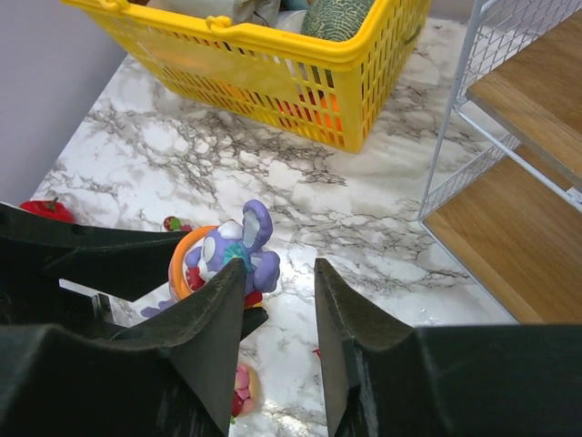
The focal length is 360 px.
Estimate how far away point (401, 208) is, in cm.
48.5
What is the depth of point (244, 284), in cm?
14.5
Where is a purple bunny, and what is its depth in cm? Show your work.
Pixel: (229, 241)
Opposite edges: (218, 227), (270, 291)
Size in the image = sqrt((270 - 218)**2 + (291 - 227)**2) = 82 px
True size ~ 3.9 cm
Distance = focal length * true size / size in the image = 360 * 3.9 / 82 = 17.1 cm
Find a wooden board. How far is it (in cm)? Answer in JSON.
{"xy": [532, 93], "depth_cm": 23.3}
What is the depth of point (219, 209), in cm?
55.6
